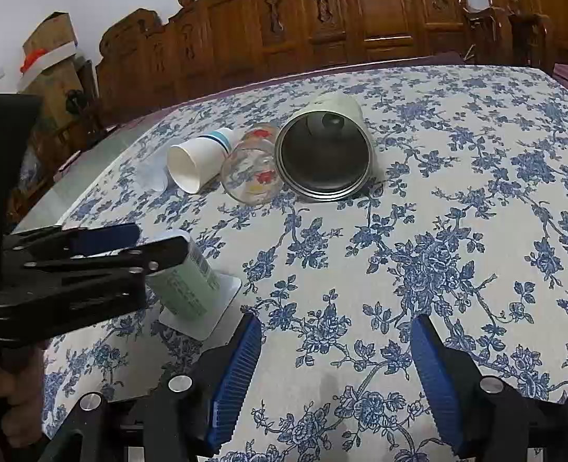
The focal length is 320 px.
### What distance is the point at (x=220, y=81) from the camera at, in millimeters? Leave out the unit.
1476

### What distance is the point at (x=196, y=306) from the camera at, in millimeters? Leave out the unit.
234

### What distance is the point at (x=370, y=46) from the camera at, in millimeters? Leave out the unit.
1152

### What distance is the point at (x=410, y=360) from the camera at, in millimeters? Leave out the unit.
169

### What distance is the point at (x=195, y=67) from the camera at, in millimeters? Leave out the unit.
1487

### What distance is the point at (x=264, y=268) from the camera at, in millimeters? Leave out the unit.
269

